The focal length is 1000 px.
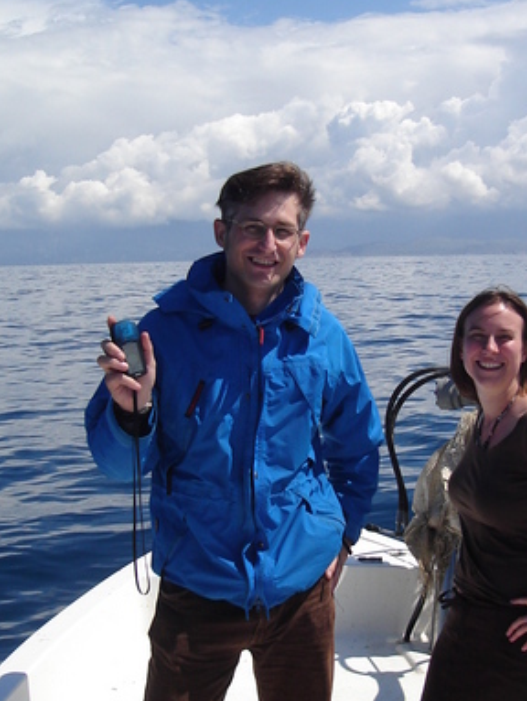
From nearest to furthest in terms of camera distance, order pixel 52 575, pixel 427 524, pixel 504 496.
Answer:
pixel 504 496
pixel 427 524
pixel 52 575

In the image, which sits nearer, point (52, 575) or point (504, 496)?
point (504, 496)

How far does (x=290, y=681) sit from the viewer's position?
261cm

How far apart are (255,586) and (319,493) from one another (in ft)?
1.04

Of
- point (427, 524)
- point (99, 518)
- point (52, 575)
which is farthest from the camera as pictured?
point (99, 518)

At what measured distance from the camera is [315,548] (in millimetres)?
2563

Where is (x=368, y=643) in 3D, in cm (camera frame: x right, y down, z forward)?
(44, 122, 409)

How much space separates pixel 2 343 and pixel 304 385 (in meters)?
20.6

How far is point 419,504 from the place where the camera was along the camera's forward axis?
12.2ft

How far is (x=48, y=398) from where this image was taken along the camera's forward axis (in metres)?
14.9

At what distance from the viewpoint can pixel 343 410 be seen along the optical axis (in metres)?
2.76

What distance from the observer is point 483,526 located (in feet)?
8.30

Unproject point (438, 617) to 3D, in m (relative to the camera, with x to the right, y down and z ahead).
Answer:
(0.63, 0.97, 3.56)

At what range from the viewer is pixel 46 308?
31.8 m

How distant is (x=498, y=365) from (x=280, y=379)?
549 millimetres

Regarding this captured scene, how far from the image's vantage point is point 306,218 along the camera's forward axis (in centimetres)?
262

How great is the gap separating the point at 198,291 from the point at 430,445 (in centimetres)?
842

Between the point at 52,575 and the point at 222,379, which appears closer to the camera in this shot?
the point at 222,379

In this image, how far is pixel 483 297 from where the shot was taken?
257 centimetres

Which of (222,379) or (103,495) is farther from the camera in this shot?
(103,495)

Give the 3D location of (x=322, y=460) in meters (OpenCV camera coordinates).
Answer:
(0.17, 0.31, 2.79)

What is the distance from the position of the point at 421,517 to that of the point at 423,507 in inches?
1.4

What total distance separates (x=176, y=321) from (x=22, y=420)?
11.1 m
